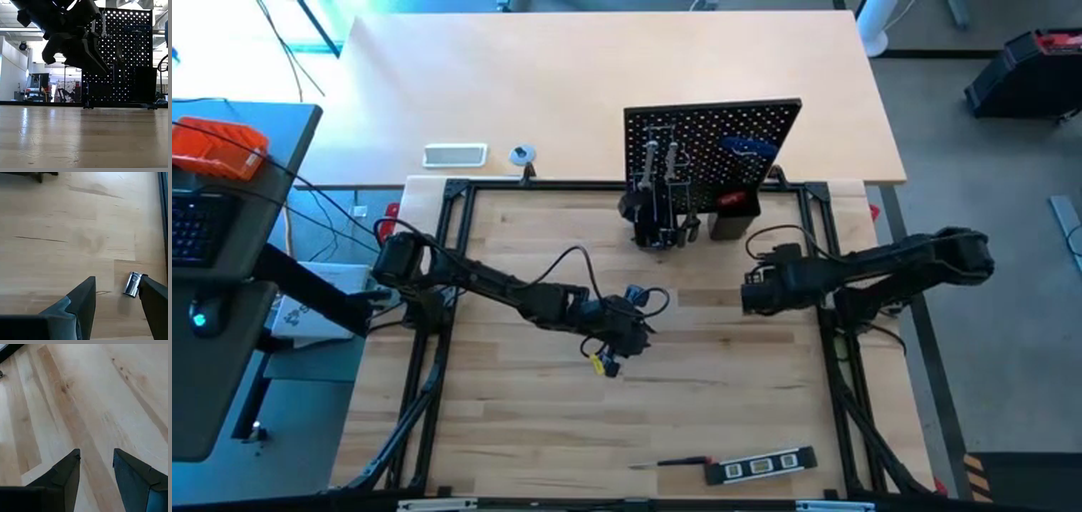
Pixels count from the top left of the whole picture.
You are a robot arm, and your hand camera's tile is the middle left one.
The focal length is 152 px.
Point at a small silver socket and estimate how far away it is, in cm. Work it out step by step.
Position in the image: (132, 284)
Edges: (129, 295), (137, 272)
Size in the image = √((137 − 129)² + (295 − 272)²) = 24 px
True size ≈ 2.9 cm
Depth = focal length × true size ÷ size in the image = 152 × 2.9 ÷ 24 = 18.4 cm
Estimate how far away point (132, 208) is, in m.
0.211
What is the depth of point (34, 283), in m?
0.160
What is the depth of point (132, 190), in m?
0.218
